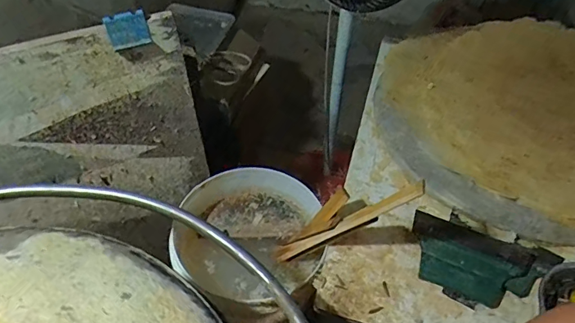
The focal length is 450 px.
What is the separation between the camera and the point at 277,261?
85.3 cm

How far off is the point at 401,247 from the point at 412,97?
37.1cm

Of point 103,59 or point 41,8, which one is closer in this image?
point 103,59

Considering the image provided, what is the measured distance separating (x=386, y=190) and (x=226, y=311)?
0.38 meters

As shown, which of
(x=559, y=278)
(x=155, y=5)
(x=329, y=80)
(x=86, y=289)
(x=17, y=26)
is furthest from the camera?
(x=155, y=5)

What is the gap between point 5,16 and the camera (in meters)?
1.04

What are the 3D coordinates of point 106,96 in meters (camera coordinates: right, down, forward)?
(-0.330, -0.119, 0.815)

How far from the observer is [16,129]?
777 mm

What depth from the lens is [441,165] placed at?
0.90 meters

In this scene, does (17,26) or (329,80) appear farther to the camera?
(329,80)

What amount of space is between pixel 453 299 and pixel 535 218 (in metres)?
0.23

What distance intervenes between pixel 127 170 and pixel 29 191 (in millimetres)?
264

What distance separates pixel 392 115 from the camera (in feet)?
3.19

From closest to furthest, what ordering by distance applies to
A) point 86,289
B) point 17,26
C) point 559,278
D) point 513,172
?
point 86,289 < point 559,278 < point 513,172 < point 17,26

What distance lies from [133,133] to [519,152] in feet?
2.53

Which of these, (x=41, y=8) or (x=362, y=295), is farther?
(x=41, y=8)

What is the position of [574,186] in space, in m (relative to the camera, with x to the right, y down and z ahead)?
(0.551, 0.048, 0.856)

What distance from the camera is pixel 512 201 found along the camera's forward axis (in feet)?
2.74

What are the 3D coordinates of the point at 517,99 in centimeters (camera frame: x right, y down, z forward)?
(51.0, -13.7, 99.1)

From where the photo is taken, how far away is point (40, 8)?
111.4 cm

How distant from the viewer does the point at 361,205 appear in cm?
85.2

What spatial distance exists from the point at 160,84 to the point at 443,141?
1.913 feet

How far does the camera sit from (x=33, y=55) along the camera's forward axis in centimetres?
71.9
